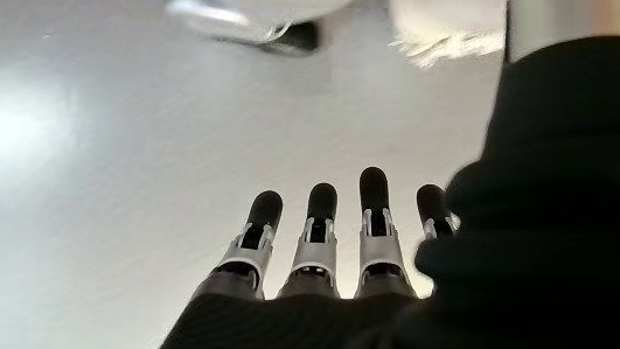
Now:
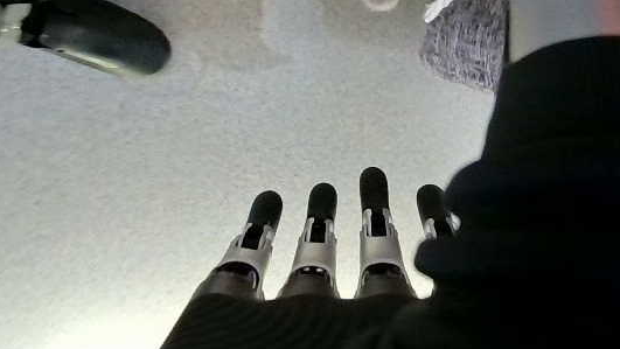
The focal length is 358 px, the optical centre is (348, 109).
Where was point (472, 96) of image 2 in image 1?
out of view
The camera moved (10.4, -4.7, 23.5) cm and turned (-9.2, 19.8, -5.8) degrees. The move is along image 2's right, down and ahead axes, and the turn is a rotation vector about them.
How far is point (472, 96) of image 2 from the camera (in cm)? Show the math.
Match in image 1: out of view, so can't triangulate
Estimated depth ≈ 54.4 cm
